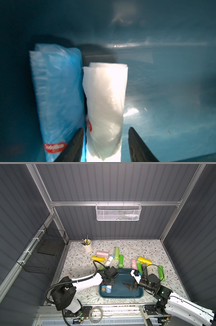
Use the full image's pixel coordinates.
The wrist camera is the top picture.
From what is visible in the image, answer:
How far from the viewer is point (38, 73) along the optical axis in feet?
0.20

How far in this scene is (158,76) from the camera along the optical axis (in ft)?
0.42

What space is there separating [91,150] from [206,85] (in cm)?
18.8

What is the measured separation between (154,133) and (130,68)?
10.7 cm

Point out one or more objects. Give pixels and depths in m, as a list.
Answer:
- translucent blue roll (58,91): 0.068 m

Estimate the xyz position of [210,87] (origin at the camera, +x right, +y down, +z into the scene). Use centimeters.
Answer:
(16.2, 0.9, 14.8)

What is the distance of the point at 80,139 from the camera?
0.272 feet

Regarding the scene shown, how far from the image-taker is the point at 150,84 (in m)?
0.13

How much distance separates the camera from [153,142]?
0.15 meters

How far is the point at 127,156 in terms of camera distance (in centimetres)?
14.8

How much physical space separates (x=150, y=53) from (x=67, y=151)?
13.0cm

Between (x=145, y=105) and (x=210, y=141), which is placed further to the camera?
(x=210, y=141)

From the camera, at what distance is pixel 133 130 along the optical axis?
0.287ft

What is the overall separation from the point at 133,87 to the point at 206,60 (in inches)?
4.50

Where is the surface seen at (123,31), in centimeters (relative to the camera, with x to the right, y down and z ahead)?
(1.8, -5.4, 10.7)

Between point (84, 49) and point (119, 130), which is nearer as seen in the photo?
point (119, 130)

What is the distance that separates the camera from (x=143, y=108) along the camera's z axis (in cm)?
13.5

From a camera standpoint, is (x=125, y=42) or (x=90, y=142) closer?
(x=90, y=142)
